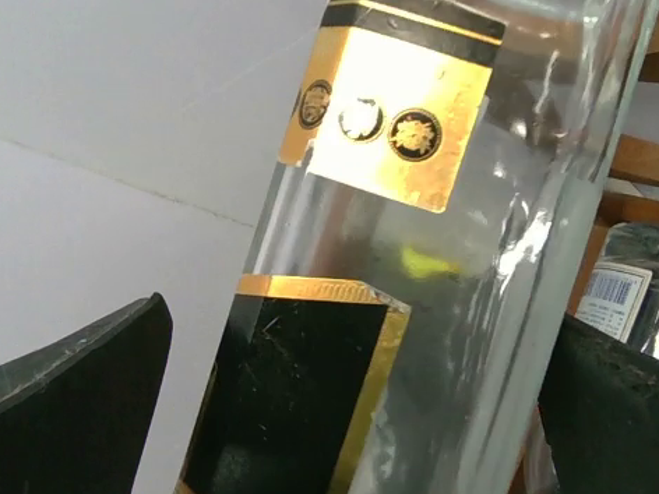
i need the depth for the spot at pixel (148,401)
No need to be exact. around 14 cm
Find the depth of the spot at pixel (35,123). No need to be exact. around 35 cm
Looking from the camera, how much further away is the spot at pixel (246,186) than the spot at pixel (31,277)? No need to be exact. around 10 cm
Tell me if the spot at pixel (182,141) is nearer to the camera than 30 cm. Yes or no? no
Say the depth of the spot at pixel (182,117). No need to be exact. around 39 cm
